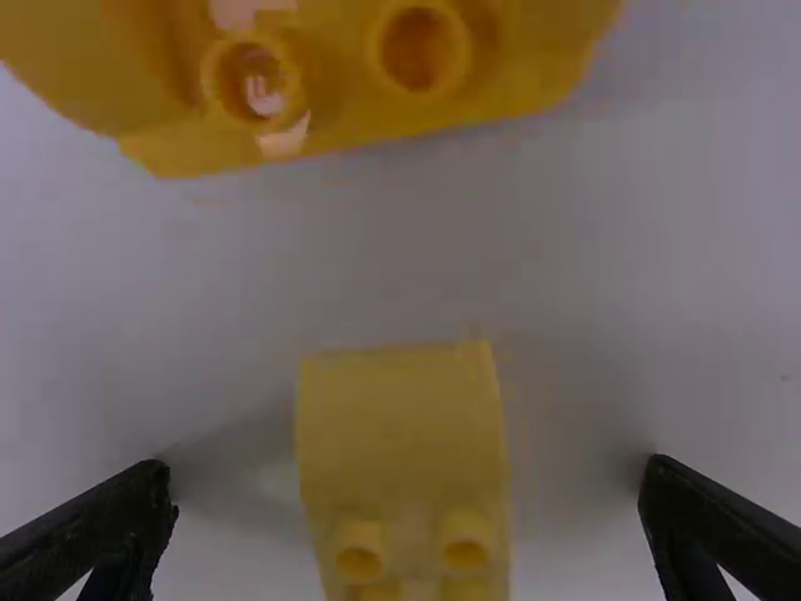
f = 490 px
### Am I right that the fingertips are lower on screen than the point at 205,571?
no

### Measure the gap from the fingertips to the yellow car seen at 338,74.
75 mm

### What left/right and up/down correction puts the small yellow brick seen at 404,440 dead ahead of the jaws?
0 mm to the left, then 24 mm up

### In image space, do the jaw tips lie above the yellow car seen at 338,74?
no

